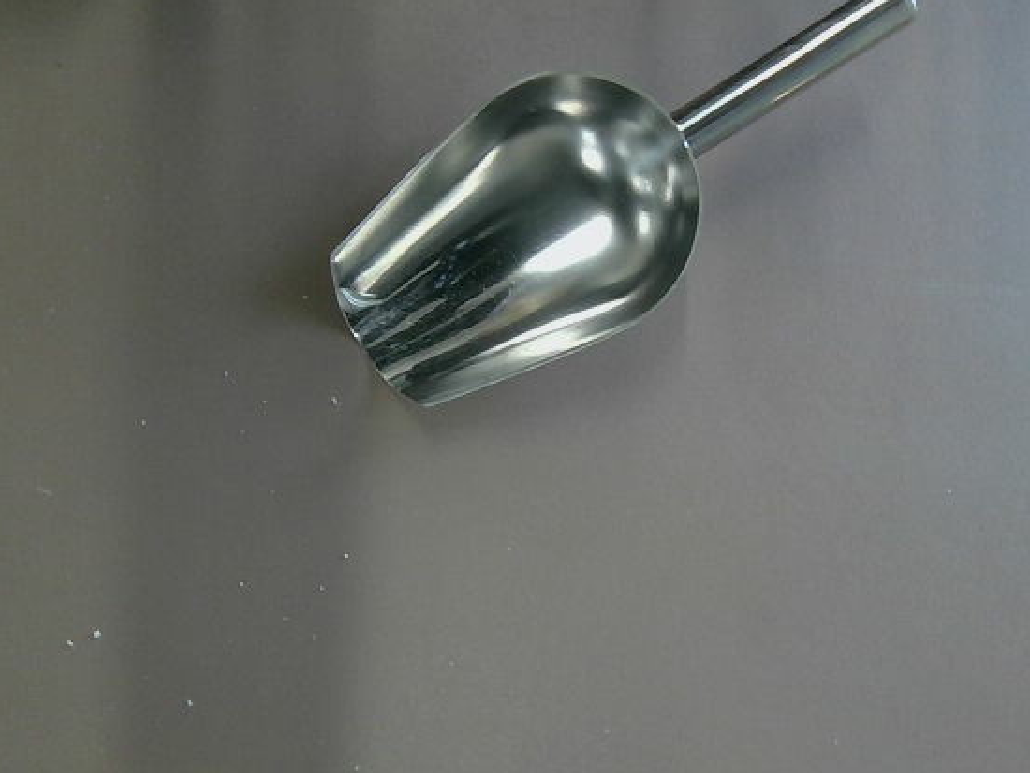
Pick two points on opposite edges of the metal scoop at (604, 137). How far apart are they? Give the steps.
Actual size ≈ 7.9 cm
Opposite edges: (550, 75), (694, 238)
Size in the image = √((694 - 550)² + (238 - 75)²) = 217 px
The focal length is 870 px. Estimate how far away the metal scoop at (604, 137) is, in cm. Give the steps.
Depth = focal length · actual size / size in the image = 870 · 7.9 / 217 = 31.7 cm
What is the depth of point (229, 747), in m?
0.35
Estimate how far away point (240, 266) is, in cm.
34.7
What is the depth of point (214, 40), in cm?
34.5
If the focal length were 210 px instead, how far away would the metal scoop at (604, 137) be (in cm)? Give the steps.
Depth = focal length · actual size / size in the image = 210 · 7.9 / 217 = 7.6 cm
